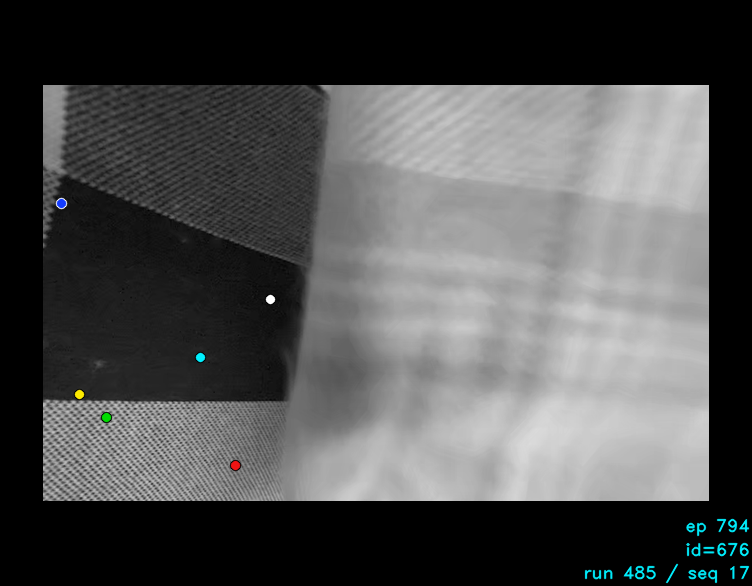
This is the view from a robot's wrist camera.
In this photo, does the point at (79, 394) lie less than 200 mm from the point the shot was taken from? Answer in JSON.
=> {"estimate": true}
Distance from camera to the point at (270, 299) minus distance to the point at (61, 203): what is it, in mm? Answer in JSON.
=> {"estimate_mm": 69}
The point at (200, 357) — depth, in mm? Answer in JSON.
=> {"estimate_mm": 169}
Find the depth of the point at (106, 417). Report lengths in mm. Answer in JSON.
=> {"estimate_mm": 144}
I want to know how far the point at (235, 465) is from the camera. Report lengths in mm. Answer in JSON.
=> {"estimate_mm": 197}
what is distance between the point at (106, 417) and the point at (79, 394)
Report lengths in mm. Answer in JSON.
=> {"estimate_mm": 14}
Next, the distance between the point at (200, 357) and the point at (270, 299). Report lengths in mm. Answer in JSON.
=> {"estimate_mm": 43}
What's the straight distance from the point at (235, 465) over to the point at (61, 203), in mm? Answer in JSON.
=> {"estimate_mm": 141}
